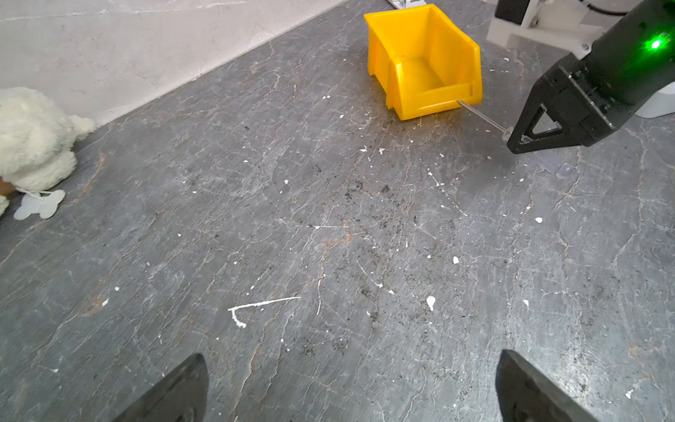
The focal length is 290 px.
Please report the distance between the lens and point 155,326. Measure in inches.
11.3 inches
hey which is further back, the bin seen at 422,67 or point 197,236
The bin seen at 422,67
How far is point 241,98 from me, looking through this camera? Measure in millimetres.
492 millimetres
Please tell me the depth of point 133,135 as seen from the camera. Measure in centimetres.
45.5 centimetres
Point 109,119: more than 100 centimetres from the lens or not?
No
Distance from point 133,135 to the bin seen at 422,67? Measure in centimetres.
47.1 centimetres
